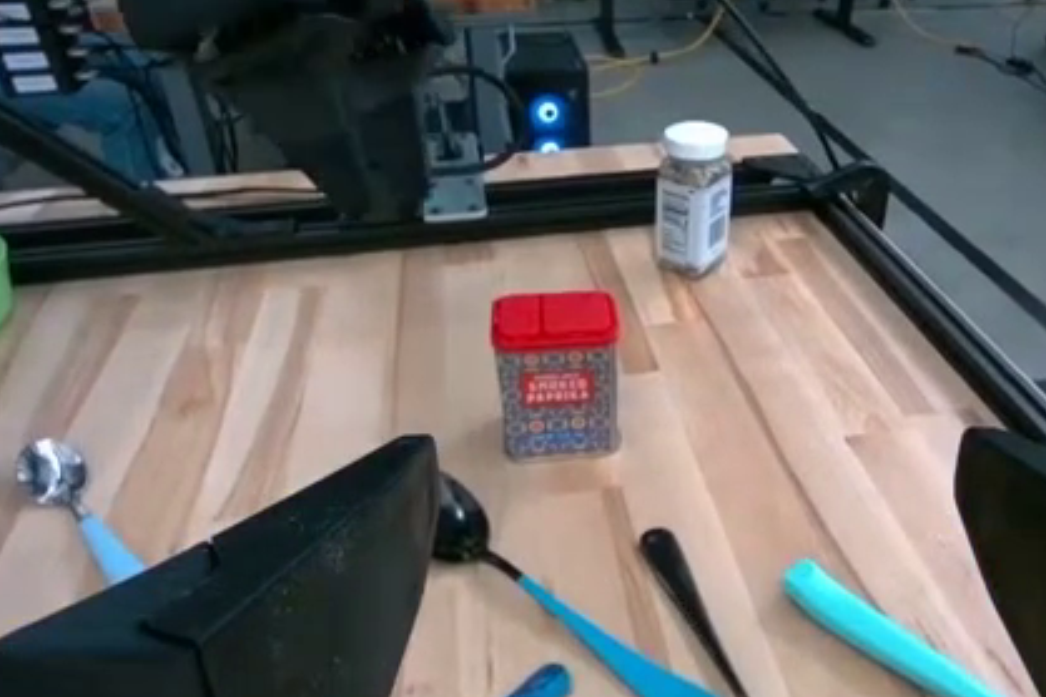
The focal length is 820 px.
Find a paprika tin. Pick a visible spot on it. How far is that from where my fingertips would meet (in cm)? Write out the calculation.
Where the fingertips would meet: pixel (720, 478), depth ≈ 10.9 cm
Paprika tin: pixel (558, 329), depth ≈ 41.4 cm
Ahead = object depth - fingertip depth = 41.4 - 10.9 = 30.5 cm
Right of the fingertips ≈ -5.2 cm
Down from the fingertips ≈ -2.3 cm
Straight-line distance = sqrt(ahead^2 + right^2 + down^2) = sqrt(30.5^2 + (-5.2)^2 + (-2.3)^2) = 31.0 cm
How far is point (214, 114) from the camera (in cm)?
161.0
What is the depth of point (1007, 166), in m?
3.046
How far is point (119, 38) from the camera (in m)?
1.552
